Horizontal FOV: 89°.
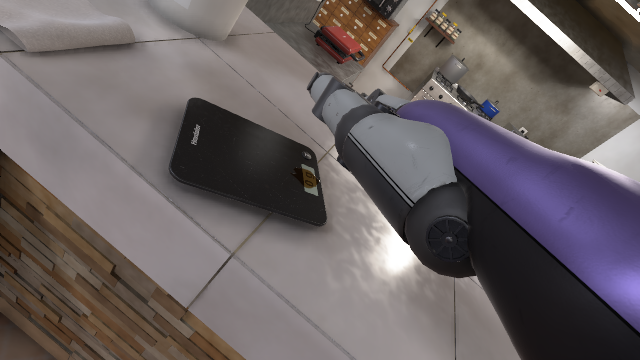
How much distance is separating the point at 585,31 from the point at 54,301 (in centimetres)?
397.7

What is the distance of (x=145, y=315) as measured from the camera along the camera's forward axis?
0.729 meters

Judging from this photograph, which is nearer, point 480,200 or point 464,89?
point 480,200

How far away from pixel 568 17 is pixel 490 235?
148.25 inches

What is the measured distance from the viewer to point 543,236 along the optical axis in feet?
0.286

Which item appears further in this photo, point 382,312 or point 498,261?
point 382,312

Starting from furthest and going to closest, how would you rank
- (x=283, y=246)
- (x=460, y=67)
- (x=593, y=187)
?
(x=460, y=67) → (x=283, y=246) → (x=593, y=187)

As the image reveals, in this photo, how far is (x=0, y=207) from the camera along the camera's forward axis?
0.740 m

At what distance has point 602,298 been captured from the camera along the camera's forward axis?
7.2 centimetres

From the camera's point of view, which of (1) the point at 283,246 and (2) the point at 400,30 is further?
(2) the point at 400,30

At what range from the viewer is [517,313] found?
3.51 inches

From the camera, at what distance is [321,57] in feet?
6.366

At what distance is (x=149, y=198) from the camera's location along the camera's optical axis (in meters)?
0.364

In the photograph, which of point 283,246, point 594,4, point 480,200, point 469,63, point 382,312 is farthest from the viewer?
point 469,63

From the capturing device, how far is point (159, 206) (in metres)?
0.364

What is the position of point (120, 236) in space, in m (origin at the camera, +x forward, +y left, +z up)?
(0.414, 0.252, -0.071)

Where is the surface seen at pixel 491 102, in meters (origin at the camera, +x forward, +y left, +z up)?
(3.592, -1.881, 0.850)

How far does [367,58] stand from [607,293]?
12.911ft

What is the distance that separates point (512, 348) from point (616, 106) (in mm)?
4198

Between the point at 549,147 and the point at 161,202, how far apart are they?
179.13 inches

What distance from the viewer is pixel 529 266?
87 millimetres

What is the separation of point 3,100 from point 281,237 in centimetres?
36.0

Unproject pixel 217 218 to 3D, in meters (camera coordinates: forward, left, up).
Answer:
(0.377, 0.118, -0.044)
